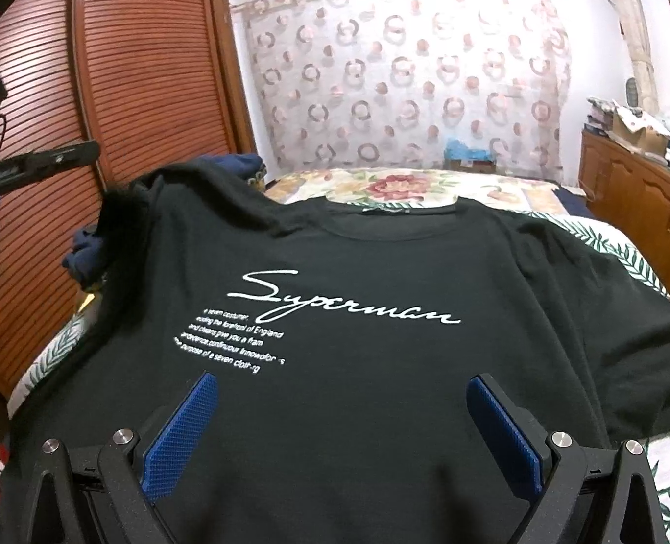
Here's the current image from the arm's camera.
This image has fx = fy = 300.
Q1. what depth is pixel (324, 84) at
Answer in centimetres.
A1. approx. 182.8 centimetres

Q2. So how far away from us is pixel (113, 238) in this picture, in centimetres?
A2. approx. 25.4 centimetres

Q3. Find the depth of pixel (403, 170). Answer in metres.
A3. approx. 1.392 metres

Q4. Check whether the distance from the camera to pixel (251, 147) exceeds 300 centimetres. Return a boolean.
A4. false

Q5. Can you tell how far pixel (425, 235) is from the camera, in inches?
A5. approx. 11.7 inches

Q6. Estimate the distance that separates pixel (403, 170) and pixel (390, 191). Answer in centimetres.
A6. approx. 27.4 centimetres

